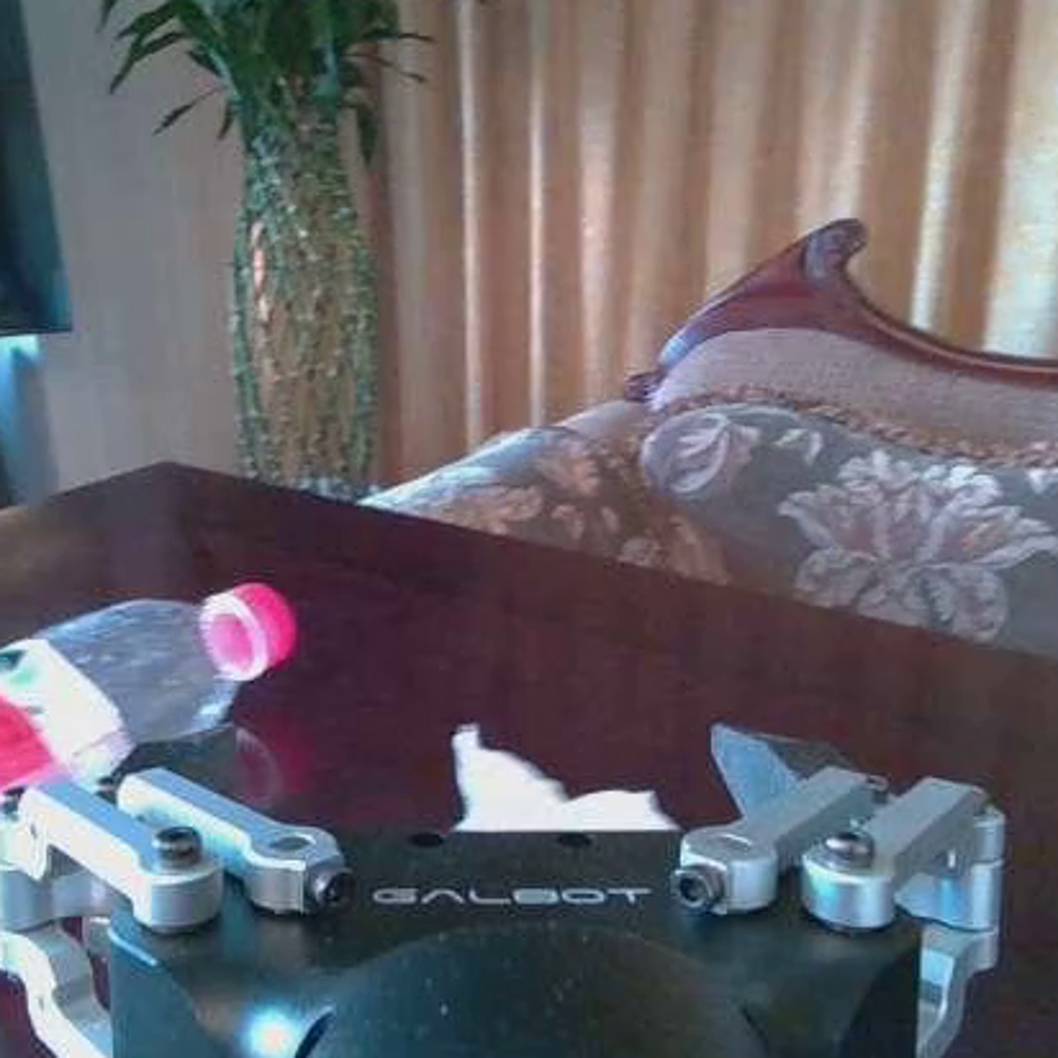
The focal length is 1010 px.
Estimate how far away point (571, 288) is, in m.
2.398
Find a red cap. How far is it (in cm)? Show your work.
Pixel: (247, 622)
Endpoints: (233, 589), (265, 670)
Apparent size = sqrt((265 - 233)^2 + (670 - 589)^2) = 87 px
True size: about 3.2 cm
Depth = focal length * true size / apparent size = 1010 * 3.2 / 87 = 37.1 cm
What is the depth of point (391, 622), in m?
0.450
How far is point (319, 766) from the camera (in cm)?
34.3
